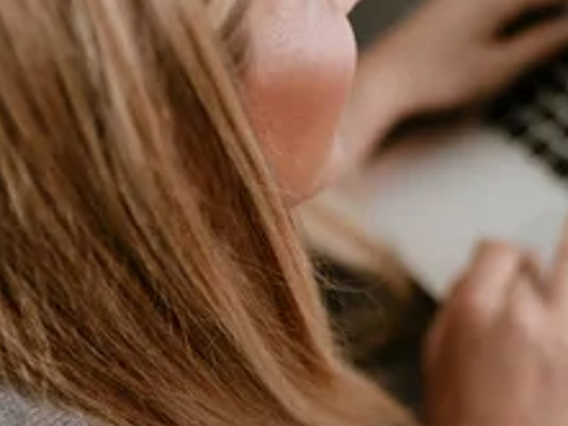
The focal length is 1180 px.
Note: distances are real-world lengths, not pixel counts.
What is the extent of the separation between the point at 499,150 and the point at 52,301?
0.38m

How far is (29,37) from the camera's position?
38cm

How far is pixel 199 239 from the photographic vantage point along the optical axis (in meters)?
0.44

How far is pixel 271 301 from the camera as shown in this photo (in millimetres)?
502

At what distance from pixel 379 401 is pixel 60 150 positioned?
29cm

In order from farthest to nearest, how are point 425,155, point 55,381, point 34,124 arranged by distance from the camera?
point 425,155, point 55,381, point 34,124

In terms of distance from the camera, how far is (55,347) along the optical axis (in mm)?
465

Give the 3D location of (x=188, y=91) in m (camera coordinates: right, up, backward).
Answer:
(-0.03, 0.04, -0.40)

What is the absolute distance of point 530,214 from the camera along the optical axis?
712mm

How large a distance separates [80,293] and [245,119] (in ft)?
0.30

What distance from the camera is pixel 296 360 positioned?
0.54 meters

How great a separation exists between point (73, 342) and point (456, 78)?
0.37 m

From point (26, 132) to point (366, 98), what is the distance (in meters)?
0.38

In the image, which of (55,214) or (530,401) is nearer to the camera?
(55,214)

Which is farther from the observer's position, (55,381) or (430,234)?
(430,234)

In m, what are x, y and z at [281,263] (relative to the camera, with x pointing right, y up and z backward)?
(0.00, -0.02, -0.48)

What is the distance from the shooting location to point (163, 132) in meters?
0.40

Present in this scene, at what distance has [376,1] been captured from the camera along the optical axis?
0.86m

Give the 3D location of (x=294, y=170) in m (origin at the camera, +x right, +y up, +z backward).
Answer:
(0.00, 0.02, -0.54)

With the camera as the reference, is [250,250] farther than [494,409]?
No

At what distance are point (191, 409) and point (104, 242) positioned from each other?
10 centimetres

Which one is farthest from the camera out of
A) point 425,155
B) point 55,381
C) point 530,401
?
point 425,155

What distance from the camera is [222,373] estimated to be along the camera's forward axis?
0.50 m
